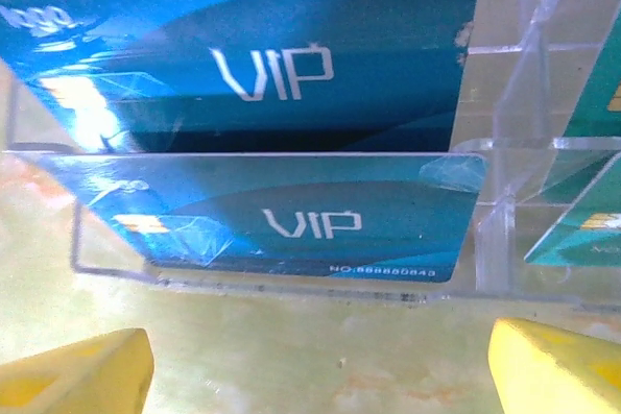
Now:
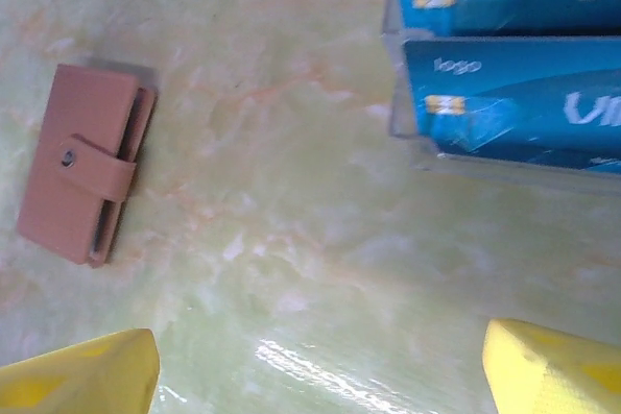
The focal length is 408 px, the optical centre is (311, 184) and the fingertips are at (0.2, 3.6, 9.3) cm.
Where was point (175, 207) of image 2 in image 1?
out of view
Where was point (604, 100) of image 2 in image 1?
[302, 215]
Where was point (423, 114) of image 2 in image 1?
[125, 233]
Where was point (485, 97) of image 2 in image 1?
[178, 215]
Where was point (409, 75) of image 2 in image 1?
[76, 194]
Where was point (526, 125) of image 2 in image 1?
[243, 240]
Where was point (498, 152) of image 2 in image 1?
[234, 265]
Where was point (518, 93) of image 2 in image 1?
[209, 210]
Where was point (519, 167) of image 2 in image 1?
[264, 278]
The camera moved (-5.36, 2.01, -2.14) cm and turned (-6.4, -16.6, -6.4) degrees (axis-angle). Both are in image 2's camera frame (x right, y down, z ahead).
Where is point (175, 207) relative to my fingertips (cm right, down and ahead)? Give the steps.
Same point in image 1: out of view, so can't triangulate
Depth by eye ≈ 21.2 cm
Right of the camera = (x − centre x) × depth ÷ focal length = (175 − 311) × 21.2 ÷ 408 = -7.1 cm
Down from the camera = (y − centre y) × depth ÷ focal length = (207 − 184) × 21.2 ÷ 408 = 1.2 cm
From the fingertips = (right, down, depth) − fingertips = (-7.1, 1.2, 21.2) − (0.2, 3.6, 9.3) = (-7.3, -2.4, 11.9) cm
Between the fingers? no
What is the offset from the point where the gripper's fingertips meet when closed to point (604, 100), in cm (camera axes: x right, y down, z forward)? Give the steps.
Same point in image 1: (302, 215)
Lens distortion: small
Corrected for the turn = (302, 215) rotated by (6.4, 16.6, 6.4) degrees = (422, 175)
Disparity in x = 422 − 604 = -182 px
Pixels from centre = 422 − 311 = 111 px
Depth = (focal length × move right − pixels from centre × move ahead) ÷ disparity = (408 × (-5.36) − 111 × (-2.14)) ÷ (-182) = (-2186.88 − (-237.54)) ÷ (-182) = -1949.34 ÷ (-182) = 10.7 cm
Right of the camera = (x − centre x) × depth ÷ focal length = (604 − 311) × 10.7 ÷ 408 = 7.7 cm
Down from the camera = (y − centre y) × depth ÷ focal length = (100 − 184) × 10.7 ÷ 408 = -2.2 cm
From the fingertips = (right, down, depth) − fingertips = (7.7, -2.2, 10.7) − (0.2, 3.6, 9.3) = (7.5, -5.8, 1.4) cm
Between the fingers? no
